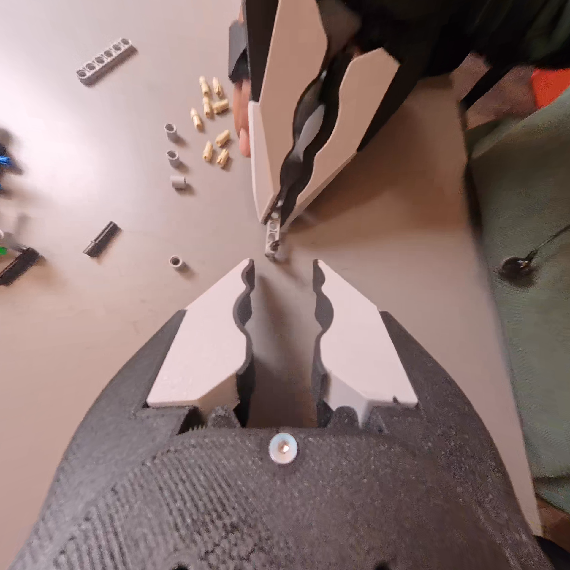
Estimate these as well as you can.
Depth ordering question: the spot at (364, 307) in front of the long grey beam @ (106, 61) relative to the camera? Answer yes or no. Answer: yes
Which object has the greater depth, the black connector @ (101, 239) or the spot at (550, 49)? Answer: the spot at (550, 49)
How far does the spot at (557, 78) lie from the point of view of this shot, in centimetres? Round it. Answer: approx. 150 centimetres
